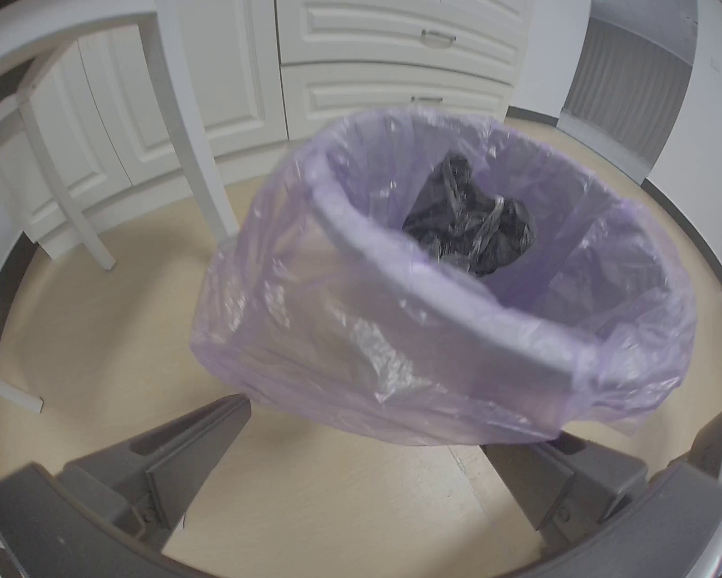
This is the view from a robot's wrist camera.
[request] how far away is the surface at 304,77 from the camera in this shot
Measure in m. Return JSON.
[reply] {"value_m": 0.398}
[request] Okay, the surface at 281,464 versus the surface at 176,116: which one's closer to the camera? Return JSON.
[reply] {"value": "surface at 176,116"}
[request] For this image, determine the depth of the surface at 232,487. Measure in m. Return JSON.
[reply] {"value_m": 0.186}
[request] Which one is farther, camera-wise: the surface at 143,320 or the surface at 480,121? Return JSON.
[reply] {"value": "surface at 143,320"}
